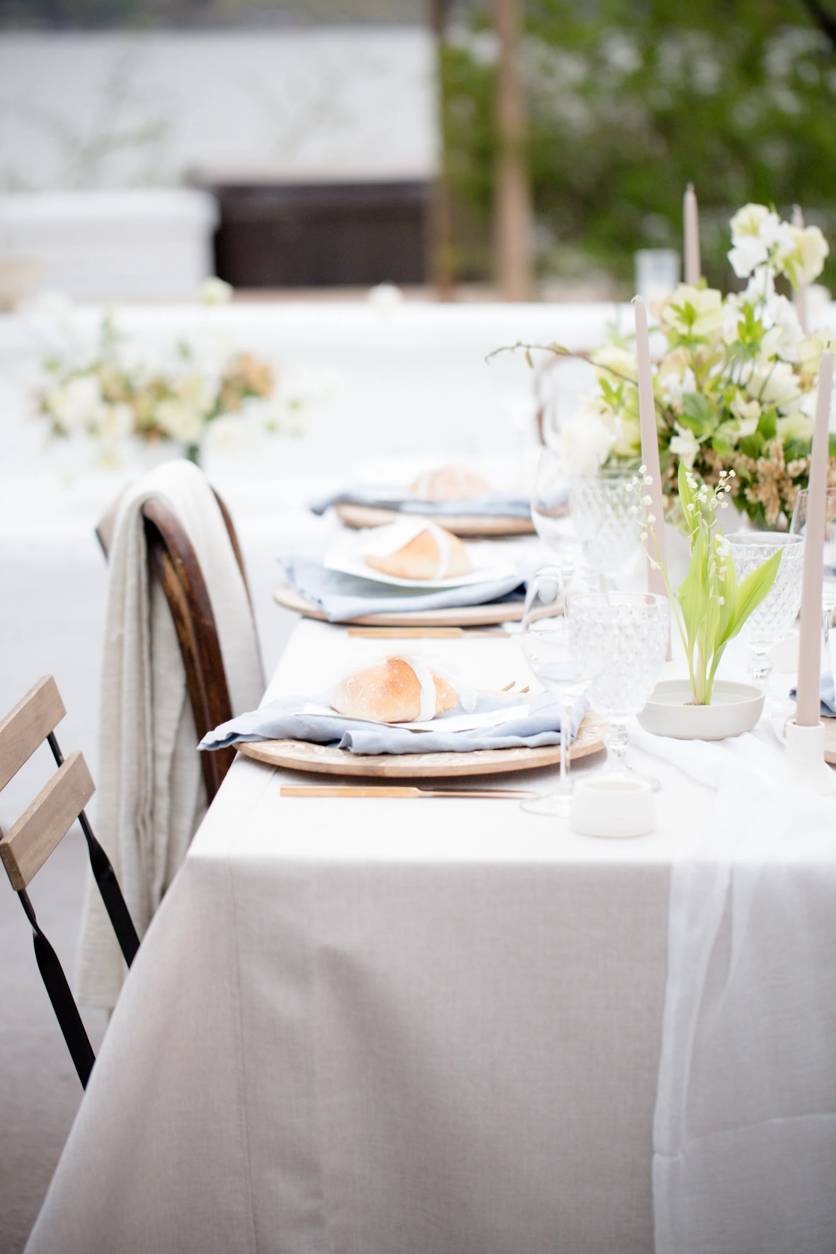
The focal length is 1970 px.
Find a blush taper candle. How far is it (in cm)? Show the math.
Location: (650, 446)
Edges: (639, 296), (662, 595)
Size in pixels = √((662 - 639)² + (595 - 296)²) = 300 px
Actual size ≈ 29.5 cm
Depth = focal length · actual size / size in pixels = 1970 · 29.5 / 300 = 193.7 cm
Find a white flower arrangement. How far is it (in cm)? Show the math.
Location: (164, 393)
Edges: (39, 390), (302, 398)
Size in pixels = √((302 - 39)² + (398 - 390)²) = 263 px
Actual size ≈ 44.4 cm
Depth = focal length · actual size / size in pixels = 1970 · 44.4 / 263 = 332.6 cm
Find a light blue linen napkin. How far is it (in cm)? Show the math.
Location: (397, 737)
Edges: (198, 745), (578, 722)
Size in pixels = √((578 - 198)² + (745 - 722)²) = 381 px
Actual size ≈ 33.7 cm
Depth = focal length · actual size / size in pixels = 1970 · 33.7 / 381 = 174.2 cm
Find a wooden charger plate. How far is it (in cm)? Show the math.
Location: (421, 762)
Edges: (241, 753), (602, 747)
Size in pixels = √((602 - 241)² + (753 - 747)²) = 361 px
Actual size ≈ 31.3 cm
Depth = focal length · actual size / size in pixels = 1970 · 31.3 / 361 = 170.8 cm
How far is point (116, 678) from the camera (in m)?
2.23
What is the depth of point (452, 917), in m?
1.55
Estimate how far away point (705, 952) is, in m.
1.52
